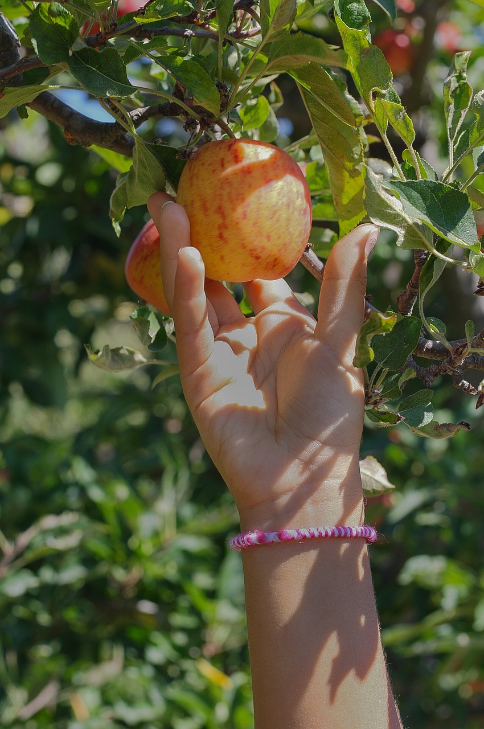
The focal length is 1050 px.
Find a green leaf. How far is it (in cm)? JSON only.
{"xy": [340, 160], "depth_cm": 45.7}
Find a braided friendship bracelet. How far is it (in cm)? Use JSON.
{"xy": [302, 535], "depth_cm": 44.3}
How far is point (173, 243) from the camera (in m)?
0.450
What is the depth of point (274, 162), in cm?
46.0
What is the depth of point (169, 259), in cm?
45.3
